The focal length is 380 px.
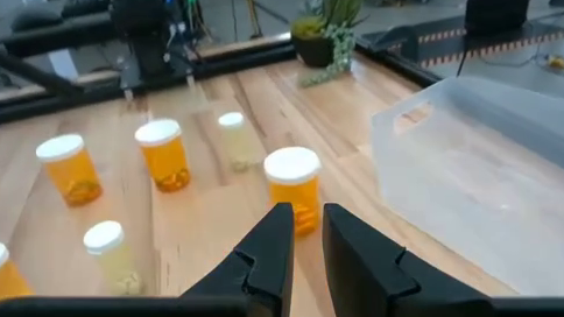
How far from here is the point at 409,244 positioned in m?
0.31

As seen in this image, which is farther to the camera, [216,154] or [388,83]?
[388,83]

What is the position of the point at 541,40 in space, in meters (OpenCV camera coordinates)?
(1.970, -0.900, 2.854)

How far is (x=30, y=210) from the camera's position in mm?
402

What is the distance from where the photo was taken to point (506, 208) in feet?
1.08

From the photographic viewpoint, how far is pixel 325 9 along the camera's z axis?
63.8 cm

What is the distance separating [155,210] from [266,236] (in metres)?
0.33

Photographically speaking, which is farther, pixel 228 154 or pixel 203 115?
pixel 203 115

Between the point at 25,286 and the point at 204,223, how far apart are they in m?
0.15

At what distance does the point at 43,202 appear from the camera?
41.2 cm

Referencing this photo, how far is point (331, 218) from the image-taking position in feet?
0.31

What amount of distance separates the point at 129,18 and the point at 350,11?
35.7 cm

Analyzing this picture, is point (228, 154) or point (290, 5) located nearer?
point (228, 154)

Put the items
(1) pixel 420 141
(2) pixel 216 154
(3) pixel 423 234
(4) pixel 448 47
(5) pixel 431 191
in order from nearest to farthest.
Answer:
(3) pixel 423 234
(5) pixel 431 191
(1) pixel 420 141
(2) pixel 216 154
(4) pixel 448 47

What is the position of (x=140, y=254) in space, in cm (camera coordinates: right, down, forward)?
(-12.4, 8.4, 33.0)

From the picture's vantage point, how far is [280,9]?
3628mm

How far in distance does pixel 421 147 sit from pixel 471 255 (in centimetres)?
15.6

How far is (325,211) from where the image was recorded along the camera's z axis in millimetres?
102

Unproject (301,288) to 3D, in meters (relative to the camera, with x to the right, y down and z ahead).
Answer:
(0.014, 0.097, 0.283)

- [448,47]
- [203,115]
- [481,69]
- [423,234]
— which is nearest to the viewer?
[423,234]

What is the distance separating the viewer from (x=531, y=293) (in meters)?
0.26

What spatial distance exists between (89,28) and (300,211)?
2.946ft

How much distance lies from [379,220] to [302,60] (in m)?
0.41
